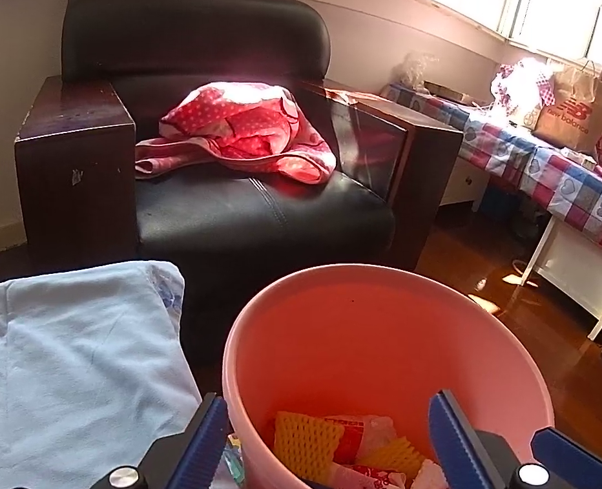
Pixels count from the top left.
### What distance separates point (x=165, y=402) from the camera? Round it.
0.22 metres.

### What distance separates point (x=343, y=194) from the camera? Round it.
0.88 metres.

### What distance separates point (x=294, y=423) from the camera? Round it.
0.33 metres.

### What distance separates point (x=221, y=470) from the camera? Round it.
0.19 metres.

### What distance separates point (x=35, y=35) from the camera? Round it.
0.83 metres.

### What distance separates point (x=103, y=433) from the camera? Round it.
0.20 metres.

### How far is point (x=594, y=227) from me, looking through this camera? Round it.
1.08 metres.

